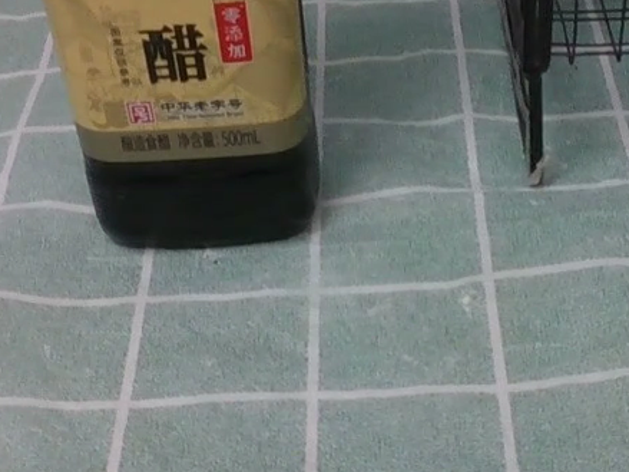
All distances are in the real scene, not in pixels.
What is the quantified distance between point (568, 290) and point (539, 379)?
36 millimetres

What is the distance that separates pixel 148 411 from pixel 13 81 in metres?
0.172

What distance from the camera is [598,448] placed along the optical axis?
0.999ft

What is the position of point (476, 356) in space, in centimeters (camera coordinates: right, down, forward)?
(4.2, 3.1, 33.2)

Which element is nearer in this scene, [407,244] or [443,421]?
[443,421]

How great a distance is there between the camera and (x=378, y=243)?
0.372 meters

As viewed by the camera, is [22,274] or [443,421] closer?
[443,421]

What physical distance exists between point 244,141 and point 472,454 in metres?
0.106

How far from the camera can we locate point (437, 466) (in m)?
0.303

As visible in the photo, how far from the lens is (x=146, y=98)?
341 mm

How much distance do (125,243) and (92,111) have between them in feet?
0.151

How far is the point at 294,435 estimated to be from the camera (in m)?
0.314

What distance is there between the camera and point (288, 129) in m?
0.352

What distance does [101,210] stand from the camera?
367 mm

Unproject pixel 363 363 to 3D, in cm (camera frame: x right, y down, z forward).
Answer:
(1.3, 3.3, 33.2)

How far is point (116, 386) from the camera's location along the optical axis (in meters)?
0.331

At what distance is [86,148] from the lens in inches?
13.84

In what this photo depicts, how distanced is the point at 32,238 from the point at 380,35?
152mm

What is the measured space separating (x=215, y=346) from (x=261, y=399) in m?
0.024

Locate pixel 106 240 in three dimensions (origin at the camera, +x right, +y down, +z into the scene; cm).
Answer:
(-6.0, 0.1, 38.0)
